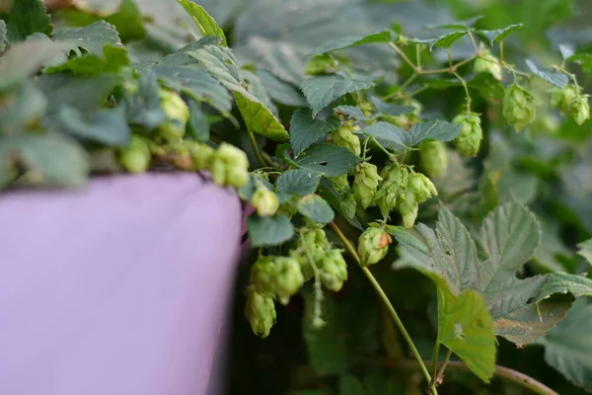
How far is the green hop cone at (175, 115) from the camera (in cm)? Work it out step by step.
Edges: (173, 91), (173, 143)
True size: about 3.1 cm
Size in the image = 143 - 91 = 52 px
Focal length: about 1680 px
Depth = focal length * true size / size in the image = 1680 * 3.1 / 52 = 100.2 cm
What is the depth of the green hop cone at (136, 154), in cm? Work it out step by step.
Edges: (134, 134), (134, 173)
True size: about 2.3 cm
Size in the image = 173 - 134 = 39 px
Depth = focal length * true size / size in the image = 1680 * 2.3 / 39 = 99.1 cm
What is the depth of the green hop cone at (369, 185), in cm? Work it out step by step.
Edges: (373, 164), (358, 200)
True size: about 2.5 cm
Size in the image = sqrt((373 - 358)^2 + (200 - 164)^2) = 39 px
Depth = focal length * true size / size in the image = 1680 * 2.5 / 39 = 107.7 cm
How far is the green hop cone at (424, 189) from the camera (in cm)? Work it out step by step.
Edges: (412, 171), (430, 198)
True size: about 2.0 cm
Size in the image = sqrt((430 - 412)^2 + (198 - 171)^2) = 32 px
Depth = focal length * true size / size in the image = 1680 * 2.0 / 32 = 105.0 cm
